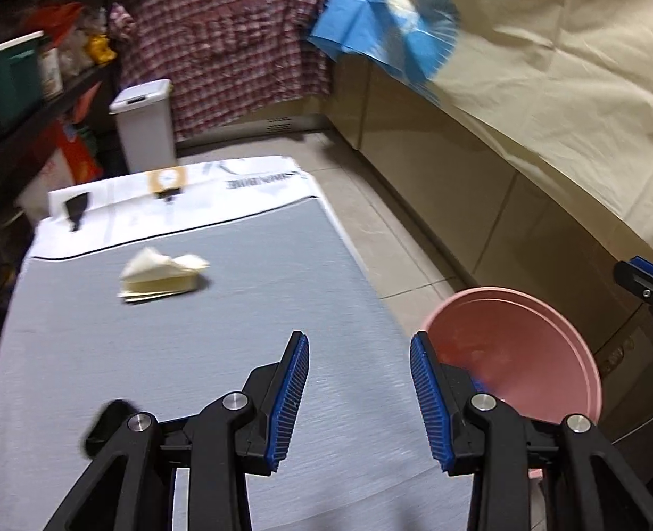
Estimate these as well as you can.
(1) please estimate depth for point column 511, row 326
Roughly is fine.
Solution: 40 centimetres
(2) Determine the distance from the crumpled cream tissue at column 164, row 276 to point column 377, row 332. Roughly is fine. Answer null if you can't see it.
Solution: 22 centimetres
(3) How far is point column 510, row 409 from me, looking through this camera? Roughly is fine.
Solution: 7 centimetres
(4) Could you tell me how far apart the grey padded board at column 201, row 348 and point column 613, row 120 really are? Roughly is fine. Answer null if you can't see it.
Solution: 50 centimetres
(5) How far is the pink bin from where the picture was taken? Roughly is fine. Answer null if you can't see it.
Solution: 41 centimetres
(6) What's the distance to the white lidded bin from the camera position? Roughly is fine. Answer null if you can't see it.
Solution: 87 centimetres
